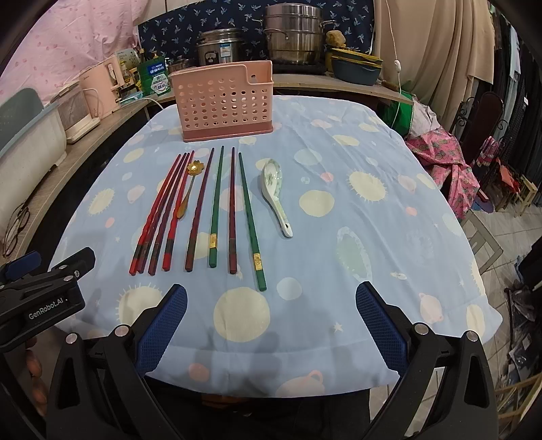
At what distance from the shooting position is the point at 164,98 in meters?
0.630

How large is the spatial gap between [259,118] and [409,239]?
33.1 cm

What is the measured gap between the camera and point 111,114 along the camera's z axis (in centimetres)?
54.1

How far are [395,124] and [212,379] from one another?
43.64 inches

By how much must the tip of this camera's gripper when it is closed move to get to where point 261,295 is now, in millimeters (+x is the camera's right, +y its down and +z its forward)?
(-12, 28, 61)

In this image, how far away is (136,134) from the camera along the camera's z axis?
0.447 m

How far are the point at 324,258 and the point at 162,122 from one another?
0.534 metres

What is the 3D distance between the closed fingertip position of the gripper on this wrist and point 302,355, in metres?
0.081

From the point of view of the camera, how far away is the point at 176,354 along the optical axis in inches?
5.91

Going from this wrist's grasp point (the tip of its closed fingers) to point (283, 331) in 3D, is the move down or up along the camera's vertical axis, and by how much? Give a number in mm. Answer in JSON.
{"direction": "down", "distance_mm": 54}

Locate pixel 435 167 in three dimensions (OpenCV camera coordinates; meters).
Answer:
(0.709, -0.262, 0.682)

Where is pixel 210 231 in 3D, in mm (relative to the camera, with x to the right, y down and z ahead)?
(-70, 5, 232)

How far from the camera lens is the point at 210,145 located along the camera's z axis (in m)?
0.362

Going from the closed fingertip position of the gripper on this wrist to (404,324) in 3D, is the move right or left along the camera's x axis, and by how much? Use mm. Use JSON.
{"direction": "right", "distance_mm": 53}

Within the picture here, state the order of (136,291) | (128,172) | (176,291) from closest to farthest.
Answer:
(176,291) → (136,291) → (128,172)

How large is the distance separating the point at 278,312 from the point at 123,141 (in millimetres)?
824

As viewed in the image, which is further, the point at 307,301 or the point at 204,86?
the point at 204,86

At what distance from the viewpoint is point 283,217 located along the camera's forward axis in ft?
0.802

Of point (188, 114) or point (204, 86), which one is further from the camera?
point (188, 114)

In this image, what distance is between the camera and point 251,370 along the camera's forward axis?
0.146m

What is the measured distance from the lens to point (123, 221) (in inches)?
9.84

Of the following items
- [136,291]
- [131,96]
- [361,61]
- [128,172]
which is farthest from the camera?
[131,96]

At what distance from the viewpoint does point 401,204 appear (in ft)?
0.870

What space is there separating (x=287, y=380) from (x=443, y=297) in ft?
0.648

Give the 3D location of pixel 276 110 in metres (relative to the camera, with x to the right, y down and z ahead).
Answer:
(0.010, -0.293, 0.470)

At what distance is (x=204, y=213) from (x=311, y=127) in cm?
29.8

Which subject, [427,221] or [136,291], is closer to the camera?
[136,291]
